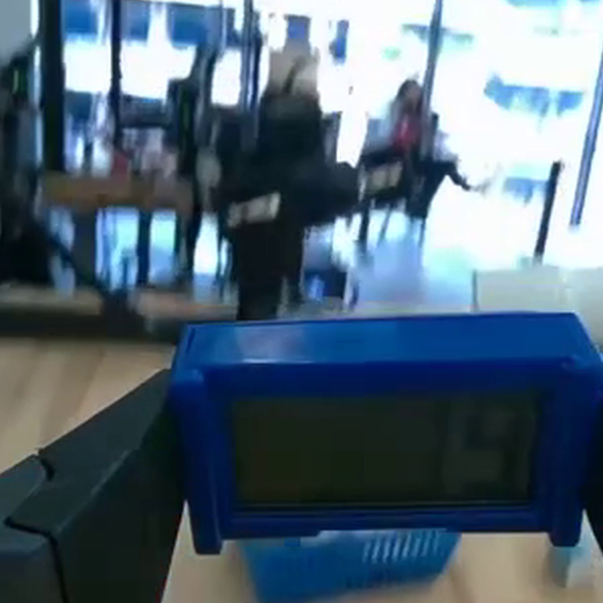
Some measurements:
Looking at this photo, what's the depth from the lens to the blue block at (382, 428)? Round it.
9 cm

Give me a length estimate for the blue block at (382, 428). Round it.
6 cm

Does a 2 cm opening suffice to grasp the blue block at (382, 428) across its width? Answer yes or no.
No

